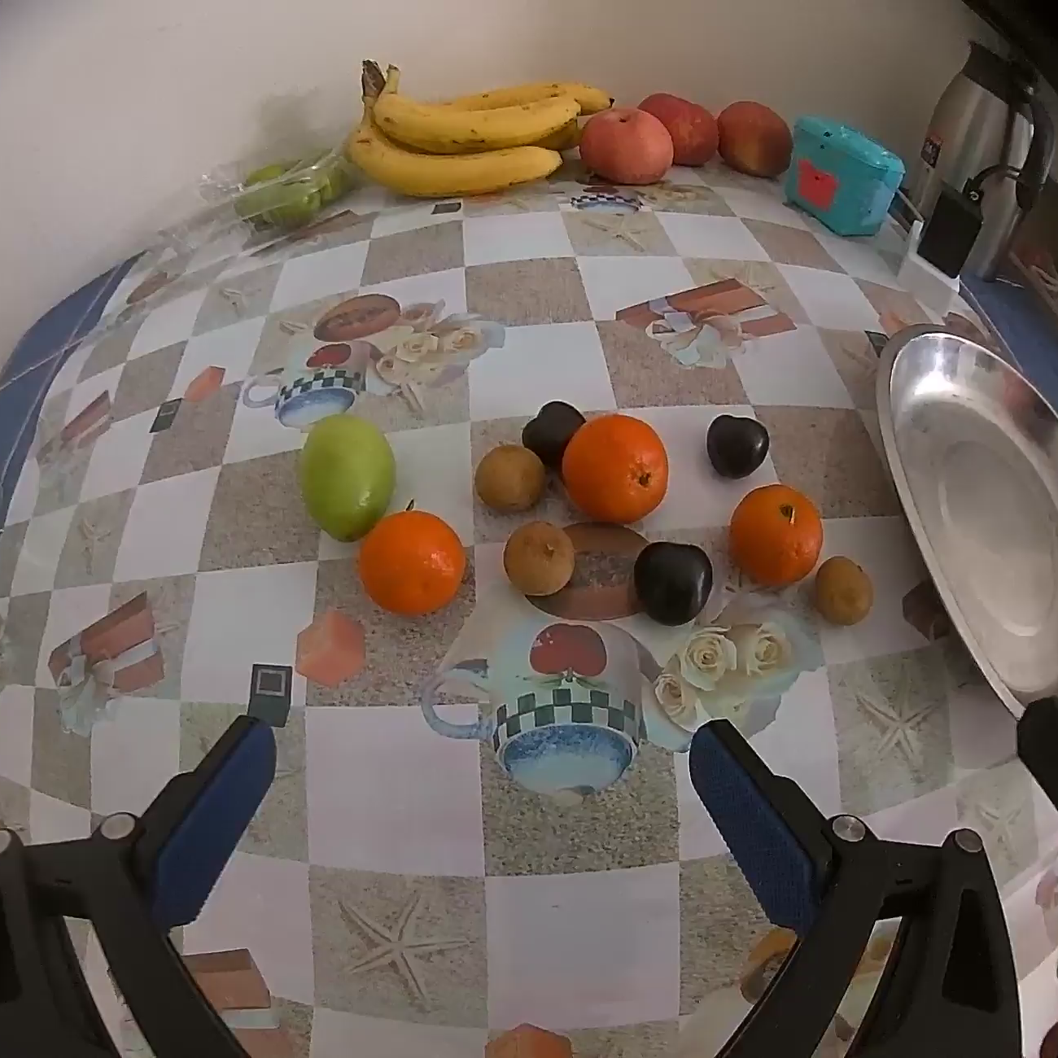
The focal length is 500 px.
The dark fruit at (671, 574) sits six inches from the camera.
The brown round fruit at (539, 548) has a width of one inch.
Relative to the camera, the brown round fruit at (539, 548) sits at a depth of seven inches.
